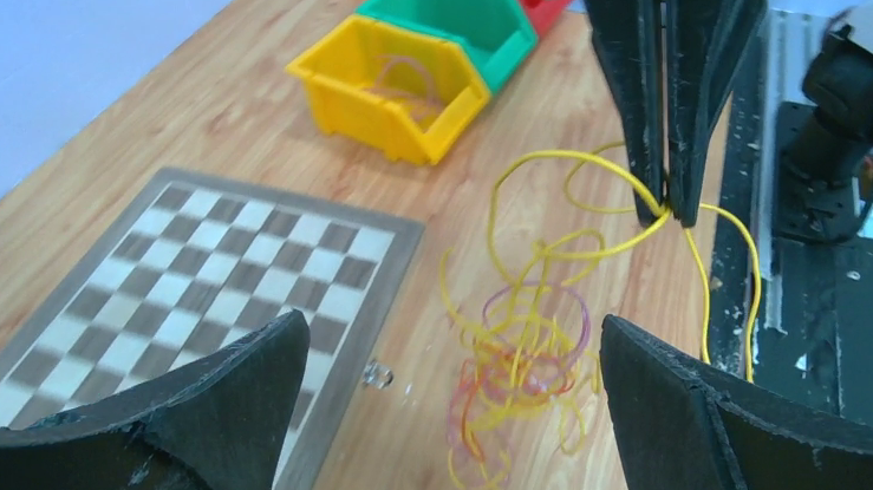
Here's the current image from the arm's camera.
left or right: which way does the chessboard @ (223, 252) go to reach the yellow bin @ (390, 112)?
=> Right
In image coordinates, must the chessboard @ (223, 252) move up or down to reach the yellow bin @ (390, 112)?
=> Up
